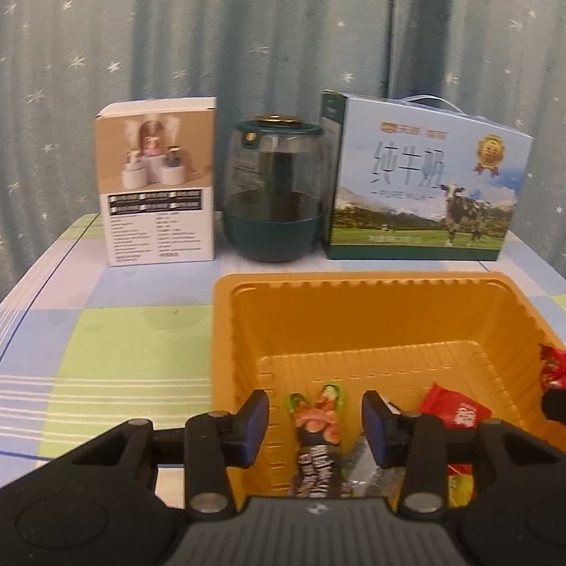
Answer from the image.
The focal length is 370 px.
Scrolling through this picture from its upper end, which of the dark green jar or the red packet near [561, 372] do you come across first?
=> The dark green jar.
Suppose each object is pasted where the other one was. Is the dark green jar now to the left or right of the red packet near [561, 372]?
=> Right.
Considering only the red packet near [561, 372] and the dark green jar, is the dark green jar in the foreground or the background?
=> The background.
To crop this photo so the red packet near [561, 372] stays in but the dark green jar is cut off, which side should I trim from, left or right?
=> Left.
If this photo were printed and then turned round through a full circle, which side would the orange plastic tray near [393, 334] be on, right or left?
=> Right.
